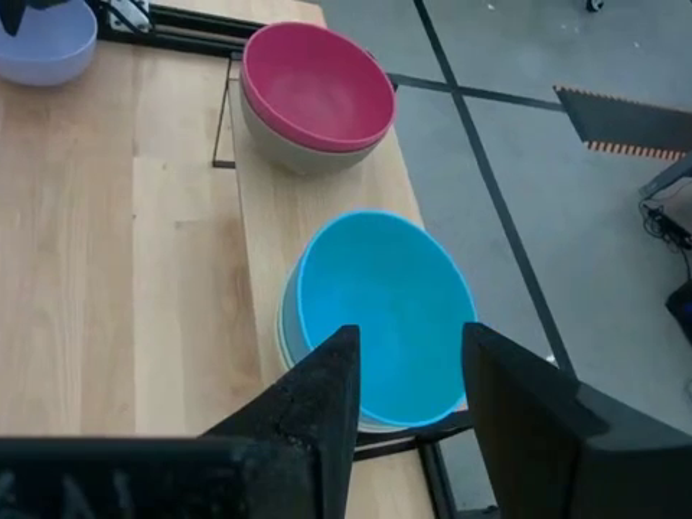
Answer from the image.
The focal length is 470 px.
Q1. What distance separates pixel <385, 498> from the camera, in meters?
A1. Somewhere near 0.504 meters.

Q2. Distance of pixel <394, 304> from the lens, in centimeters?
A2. That's 37.4 centimeters.

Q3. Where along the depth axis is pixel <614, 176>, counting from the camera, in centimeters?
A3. It's roughly 251.9 centimeters from the lens.

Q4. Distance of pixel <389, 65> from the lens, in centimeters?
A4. Pixel <389, 65> sits about 234.4 centimeters away.

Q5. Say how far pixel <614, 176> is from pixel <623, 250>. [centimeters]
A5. It's about 51.7 centimeters.

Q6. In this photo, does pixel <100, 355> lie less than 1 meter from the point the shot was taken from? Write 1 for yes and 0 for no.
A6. 1

